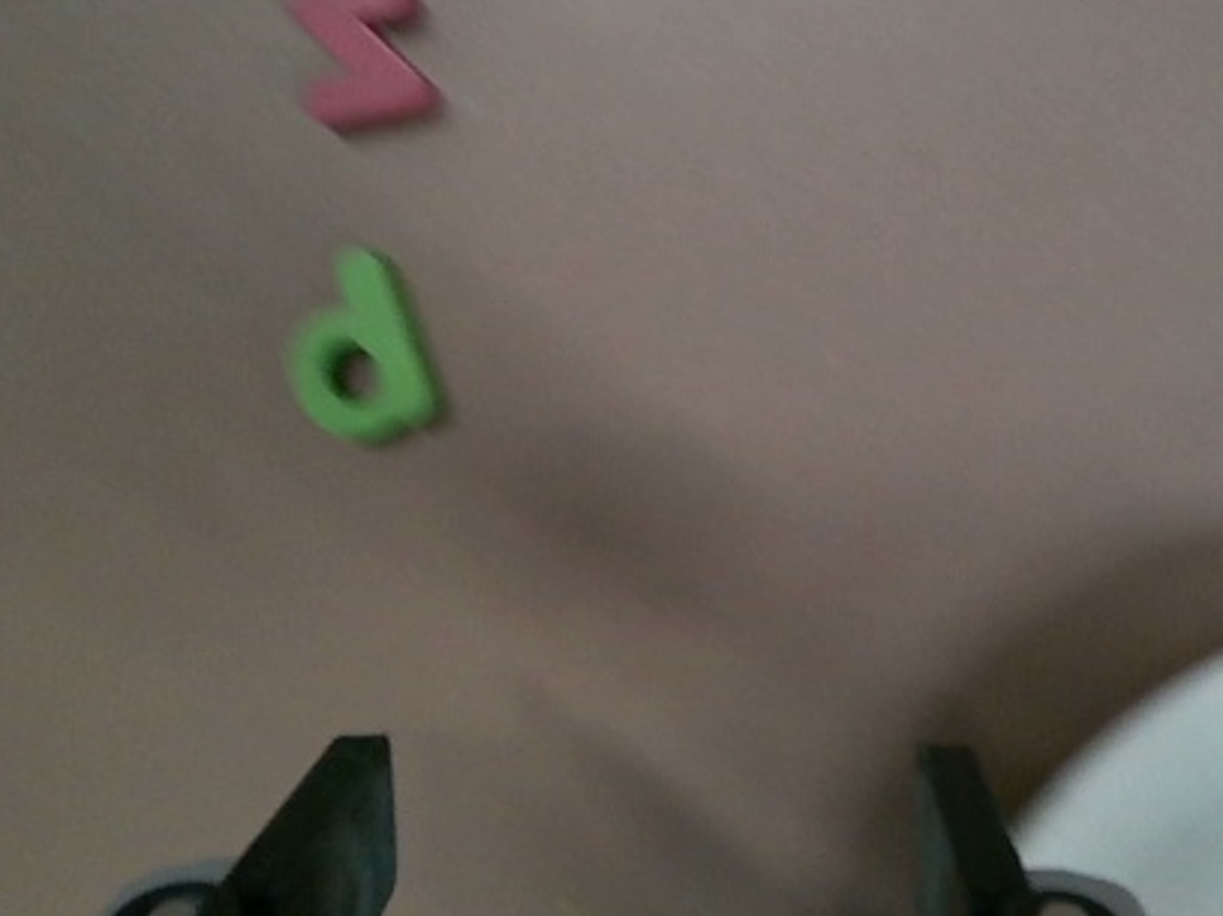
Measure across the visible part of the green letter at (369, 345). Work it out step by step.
Real size ≈ 2.7 cm
Opposite edges: (288, 376), (418, 327)
Size in the image = √((418 - 288)² + (376 - 327)²) = 139 px
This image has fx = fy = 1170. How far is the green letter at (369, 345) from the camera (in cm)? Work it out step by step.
Depth = focal length · real size / size in the image = 1170 · 2.7 / 139 = 22.7 cm
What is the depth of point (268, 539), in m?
0.227
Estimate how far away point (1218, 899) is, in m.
0.209
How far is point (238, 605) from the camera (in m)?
0.229
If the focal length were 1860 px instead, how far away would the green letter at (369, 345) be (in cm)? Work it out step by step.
Depth = focal length · real size / size in the image = 1860 · 2.7 / 139 = 36.1 cm
